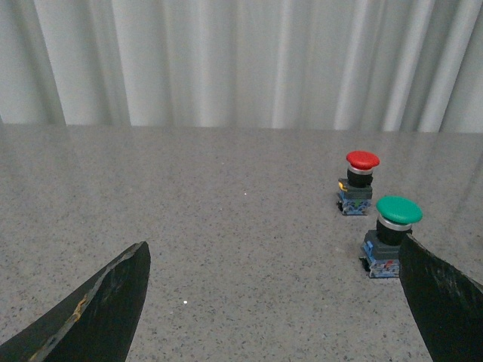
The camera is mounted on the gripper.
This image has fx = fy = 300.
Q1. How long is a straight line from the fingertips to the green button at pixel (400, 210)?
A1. The green button at pixel (400, 210) is 21.3cm away.

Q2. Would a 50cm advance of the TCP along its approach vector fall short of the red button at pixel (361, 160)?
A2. No

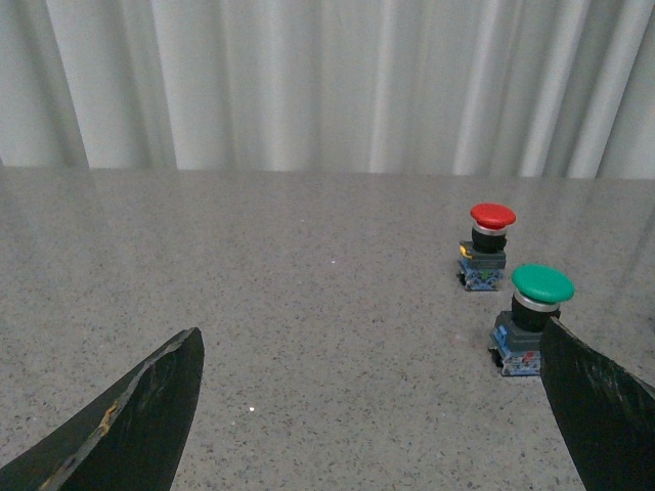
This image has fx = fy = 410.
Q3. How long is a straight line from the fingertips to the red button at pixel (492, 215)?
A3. The red button at pixel (492, 215) is 29.0cm away.

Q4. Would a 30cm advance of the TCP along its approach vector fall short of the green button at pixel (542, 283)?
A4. No

